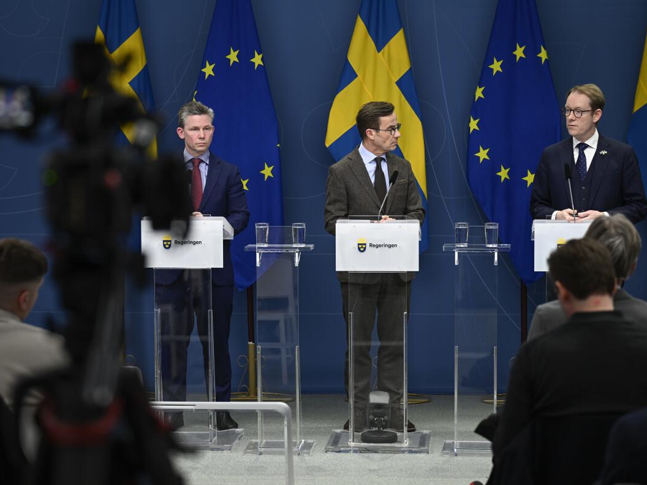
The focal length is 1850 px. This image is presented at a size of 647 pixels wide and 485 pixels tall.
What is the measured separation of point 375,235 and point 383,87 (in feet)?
13.2

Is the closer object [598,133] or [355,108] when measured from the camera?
[598,133]

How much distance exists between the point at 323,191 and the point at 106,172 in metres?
11.6

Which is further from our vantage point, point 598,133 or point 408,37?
point 408,37

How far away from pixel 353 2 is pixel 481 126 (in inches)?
57.0

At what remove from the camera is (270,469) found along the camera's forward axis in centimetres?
1019

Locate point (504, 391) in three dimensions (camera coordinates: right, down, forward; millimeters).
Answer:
(1192, 982, 12209)

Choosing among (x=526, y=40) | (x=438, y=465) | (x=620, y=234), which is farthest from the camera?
(x=526, y=40)

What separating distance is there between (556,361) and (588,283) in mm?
280

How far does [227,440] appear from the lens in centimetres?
1129

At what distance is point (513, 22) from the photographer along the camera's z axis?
45.6 feet

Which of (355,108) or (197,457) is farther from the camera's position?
(355,108)

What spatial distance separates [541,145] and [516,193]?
1.38 feet

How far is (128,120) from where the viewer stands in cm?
325

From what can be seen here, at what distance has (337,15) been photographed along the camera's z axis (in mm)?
14509

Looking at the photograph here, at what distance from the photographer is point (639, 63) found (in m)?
14.1

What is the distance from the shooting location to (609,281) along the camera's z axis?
5446mm

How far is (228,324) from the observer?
1219 centimetres

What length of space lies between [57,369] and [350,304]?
7.71 meters

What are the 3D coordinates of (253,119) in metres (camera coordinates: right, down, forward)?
(-0.53, -0.94, 14.16)

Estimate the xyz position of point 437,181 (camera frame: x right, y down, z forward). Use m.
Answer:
(0.89, -0.48, 14.45)

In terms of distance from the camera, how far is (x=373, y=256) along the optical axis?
10.3m

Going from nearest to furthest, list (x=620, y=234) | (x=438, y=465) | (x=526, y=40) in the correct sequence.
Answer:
(x=620, y=234)
(x=438, y=465)
(x=526, y=40)
